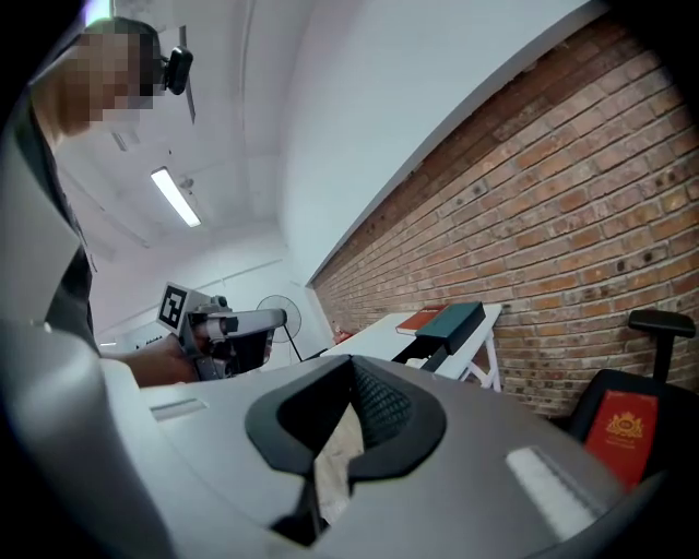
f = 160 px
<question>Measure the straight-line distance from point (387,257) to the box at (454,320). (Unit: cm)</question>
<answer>approx. 65.2 centimeters</answer>
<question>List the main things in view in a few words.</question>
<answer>Person holding a device, table with boxes, brick wall, fan, chair, red packet, ceiling light</answer>
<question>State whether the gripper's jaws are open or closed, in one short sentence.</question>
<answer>The gripper looks mostly closed, with its jaw tips together around a pale piece of material.</answer>
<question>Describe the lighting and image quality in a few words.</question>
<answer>Indoor lighting, fisheye distortion, dark corners, slightly soft</answer>
